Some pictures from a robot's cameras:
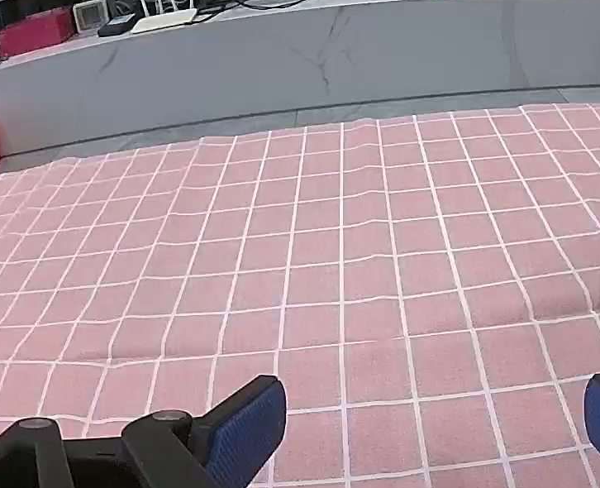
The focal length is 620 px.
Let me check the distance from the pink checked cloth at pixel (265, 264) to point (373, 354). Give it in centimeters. 13.2
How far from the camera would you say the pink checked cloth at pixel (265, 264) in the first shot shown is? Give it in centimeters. 45.4
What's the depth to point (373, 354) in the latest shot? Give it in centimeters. 35.2
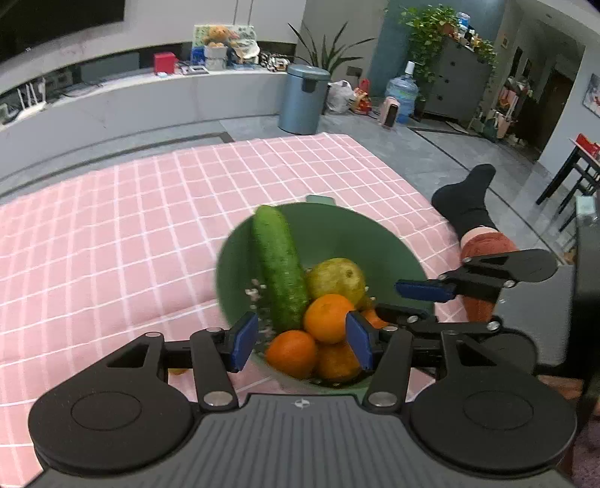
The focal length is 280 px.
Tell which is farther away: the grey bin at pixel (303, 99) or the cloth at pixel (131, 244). grey bin
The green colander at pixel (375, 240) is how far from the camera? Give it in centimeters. 29.7
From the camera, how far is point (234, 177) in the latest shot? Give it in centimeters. 44.1
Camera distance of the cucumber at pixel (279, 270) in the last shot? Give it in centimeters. 24.1
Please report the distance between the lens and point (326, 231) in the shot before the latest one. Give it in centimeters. 47.8
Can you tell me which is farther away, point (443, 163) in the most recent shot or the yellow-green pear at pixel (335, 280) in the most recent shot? point (443, 163) in the most recent shot
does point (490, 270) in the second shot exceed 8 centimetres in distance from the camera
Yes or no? yes
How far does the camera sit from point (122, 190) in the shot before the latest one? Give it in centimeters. 60.0
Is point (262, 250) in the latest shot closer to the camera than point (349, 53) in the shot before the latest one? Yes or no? yes
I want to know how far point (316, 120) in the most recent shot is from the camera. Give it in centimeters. 152.6
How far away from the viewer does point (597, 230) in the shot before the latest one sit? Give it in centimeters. 41.6
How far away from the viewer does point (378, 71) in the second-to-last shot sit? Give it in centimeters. 174.8
